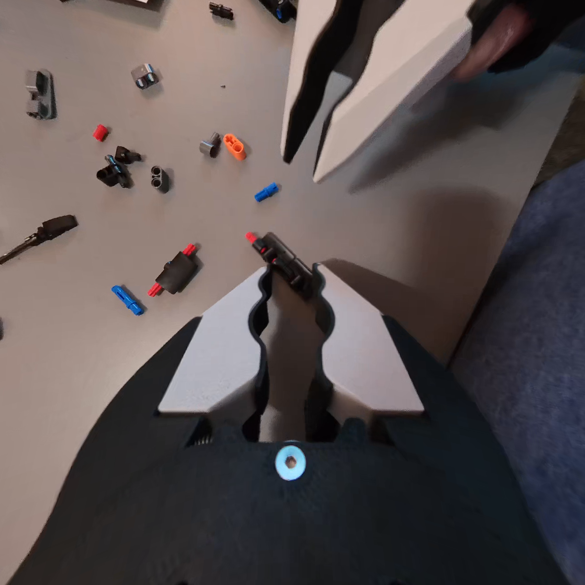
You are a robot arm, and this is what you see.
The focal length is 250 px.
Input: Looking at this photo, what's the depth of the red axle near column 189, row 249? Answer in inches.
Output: The red axle near column 189, row 249 sits 6.1 in from the camera.
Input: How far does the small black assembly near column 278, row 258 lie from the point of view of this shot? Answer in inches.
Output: The z-distance from the camera to the small black assembly near column 278, row 258 is 6.0 in.
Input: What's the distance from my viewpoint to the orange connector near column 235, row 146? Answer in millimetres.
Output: The z-distance from the camera to the orange connector near column 235, row 146 is 157 mm.
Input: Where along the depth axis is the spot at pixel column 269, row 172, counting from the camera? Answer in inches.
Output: Measured from the camera, the spot at pixel column 269, row 172 is 6.3 in away.
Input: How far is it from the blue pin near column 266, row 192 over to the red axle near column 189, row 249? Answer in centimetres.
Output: Going straight from the blue pin near column 266, row 192 to the red axle near column 189, row 249 covers 6.0 cm.
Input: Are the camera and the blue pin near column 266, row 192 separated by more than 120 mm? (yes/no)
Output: yes
